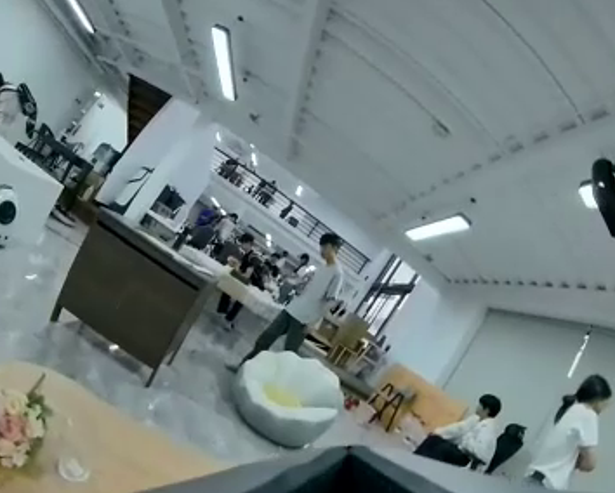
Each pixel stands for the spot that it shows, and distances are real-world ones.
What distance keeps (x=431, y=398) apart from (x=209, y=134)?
4.912 m

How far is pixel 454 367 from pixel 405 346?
1040mm

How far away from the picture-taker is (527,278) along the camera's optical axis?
7.999ft

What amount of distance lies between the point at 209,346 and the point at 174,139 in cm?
296.6

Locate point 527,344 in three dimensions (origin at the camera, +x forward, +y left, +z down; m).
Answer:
(2.190, -2.460, 0.965)

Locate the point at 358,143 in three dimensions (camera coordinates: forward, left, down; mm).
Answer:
(2794, -513, -1107)

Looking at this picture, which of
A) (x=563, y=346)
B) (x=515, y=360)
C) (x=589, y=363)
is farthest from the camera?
(x=515, y=360)

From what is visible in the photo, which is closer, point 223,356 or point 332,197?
point 223,356

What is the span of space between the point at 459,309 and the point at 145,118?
233.39 inches

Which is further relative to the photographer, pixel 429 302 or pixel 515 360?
pixel 429 302

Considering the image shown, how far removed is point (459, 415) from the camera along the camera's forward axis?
2.104 m

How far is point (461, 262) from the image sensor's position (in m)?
3.282

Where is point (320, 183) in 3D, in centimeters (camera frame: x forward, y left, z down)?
(395.0, -18.0, -93.0)

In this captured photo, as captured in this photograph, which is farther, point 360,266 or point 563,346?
point 360,266

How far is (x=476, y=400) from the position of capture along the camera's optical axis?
224.2 cm

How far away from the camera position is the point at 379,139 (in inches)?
99.87

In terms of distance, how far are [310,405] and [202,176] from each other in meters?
4.711

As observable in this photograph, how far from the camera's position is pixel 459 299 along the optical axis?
11.388 ft

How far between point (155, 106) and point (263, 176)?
221.1cm

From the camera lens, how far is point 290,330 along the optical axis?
2178 millimetres

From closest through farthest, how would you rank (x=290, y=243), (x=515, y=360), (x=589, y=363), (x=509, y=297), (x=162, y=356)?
(x=162, y=356) < (x=589, y=363) < (x=515, y=360) < (x=509, y=297) < (x=290, y=243)

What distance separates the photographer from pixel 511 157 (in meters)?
1.594

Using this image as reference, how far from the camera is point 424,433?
82.51 inches
